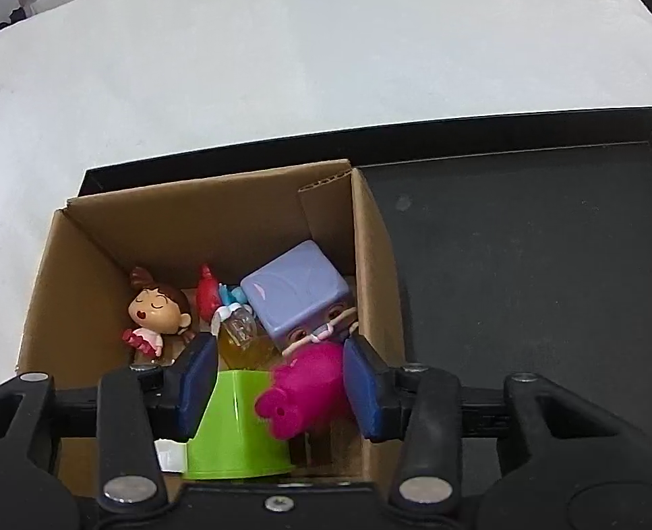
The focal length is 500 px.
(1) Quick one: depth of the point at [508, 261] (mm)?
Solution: Depth: 261 mm.
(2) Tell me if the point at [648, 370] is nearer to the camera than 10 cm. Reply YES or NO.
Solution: NO
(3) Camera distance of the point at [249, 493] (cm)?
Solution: The depth is 6.0 cm.
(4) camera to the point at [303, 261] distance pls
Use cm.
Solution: 22.8 cm, roughly.
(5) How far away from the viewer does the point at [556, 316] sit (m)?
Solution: That's 0.243 m.
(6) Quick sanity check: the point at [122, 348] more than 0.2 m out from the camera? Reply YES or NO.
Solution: YES
